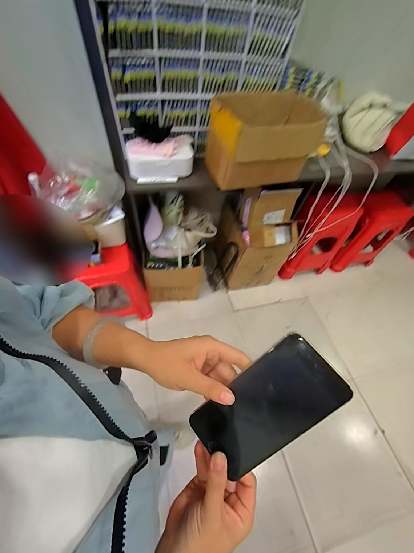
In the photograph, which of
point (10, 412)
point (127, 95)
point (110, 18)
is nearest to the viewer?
point (10, 412)

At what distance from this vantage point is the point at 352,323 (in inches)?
59.05

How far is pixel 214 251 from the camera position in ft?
5.62

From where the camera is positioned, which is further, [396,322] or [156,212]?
[396,322]

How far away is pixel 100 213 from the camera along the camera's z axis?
96.8cm

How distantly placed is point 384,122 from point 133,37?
1.13 metres

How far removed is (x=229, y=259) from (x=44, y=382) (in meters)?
1.29

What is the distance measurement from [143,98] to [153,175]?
23.2 centimetres

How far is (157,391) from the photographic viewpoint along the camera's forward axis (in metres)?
1.15

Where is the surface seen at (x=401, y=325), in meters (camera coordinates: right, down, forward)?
(1.346, 0.344, 1.557)

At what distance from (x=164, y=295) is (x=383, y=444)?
58.27 inches

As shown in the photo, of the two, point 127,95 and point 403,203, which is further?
point 403,203

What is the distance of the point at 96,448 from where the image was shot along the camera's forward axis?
180mm

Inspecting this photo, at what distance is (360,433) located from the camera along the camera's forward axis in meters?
1.24

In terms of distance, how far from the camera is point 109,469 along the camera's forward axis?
0.18m

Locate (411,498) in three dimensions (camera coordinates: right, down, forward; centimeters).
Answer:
(96.0, 104.6, 101.5)

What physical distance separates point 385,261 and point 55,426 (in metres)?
2.42

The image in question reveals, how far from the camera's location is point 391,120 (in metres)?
1.09

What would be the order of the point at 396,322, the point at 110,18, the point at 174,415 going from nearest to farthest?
1. the point at 110,18
2. the point at 174,415
3. the point at 396,322

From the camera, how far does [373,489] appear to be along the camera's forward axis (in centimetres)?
106.9

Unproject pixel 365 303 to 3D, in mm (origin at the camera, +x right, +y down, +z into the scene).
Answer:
(1136, 203, 1618)

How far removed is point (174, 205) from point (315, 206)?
0.70 m

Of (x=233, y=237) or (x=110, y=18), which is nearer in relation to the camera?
(x=110, y=18)
